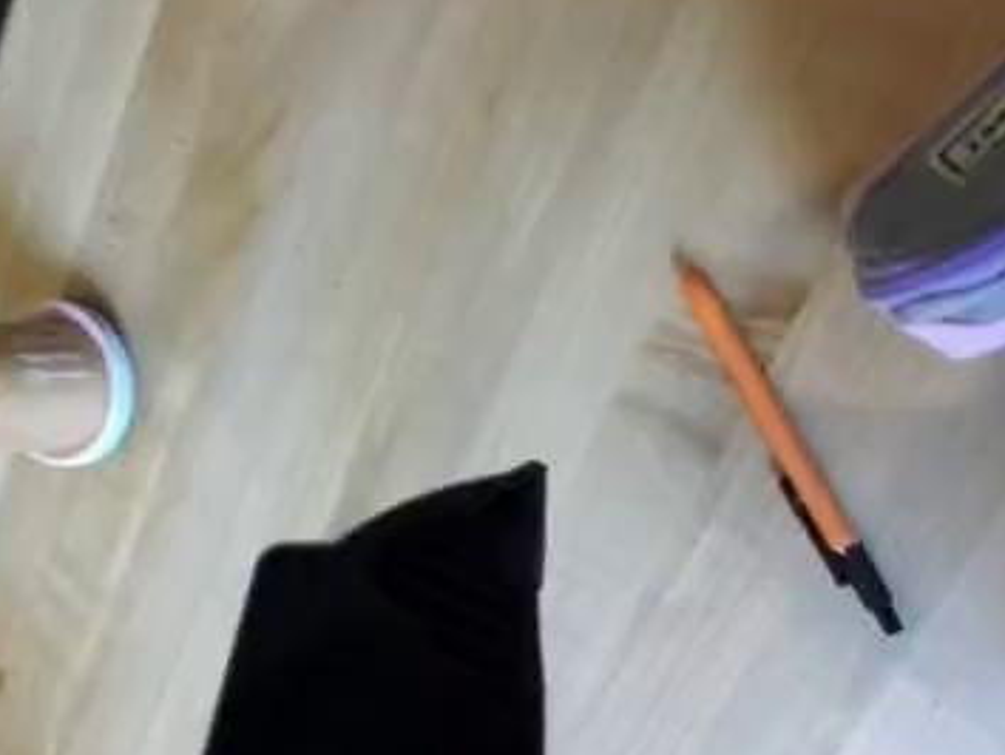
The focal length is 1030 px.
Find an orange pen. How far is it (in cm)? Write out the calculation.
Pixel: (782, 444)
Endpoints: (680, 259), (890, 632)
Apparent span = √((890 − 680)² + (632 − 259)²) = 428 px
True span ≈ 15.3 cm
Depth = focal length × true span ÷ apparent span = 1030 × 15.3 ÷ 428 = 36.8 cm
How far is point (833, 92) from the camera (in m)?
0.352
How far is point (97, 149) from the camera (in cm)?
48.7
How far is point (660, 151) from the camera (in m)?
0.379
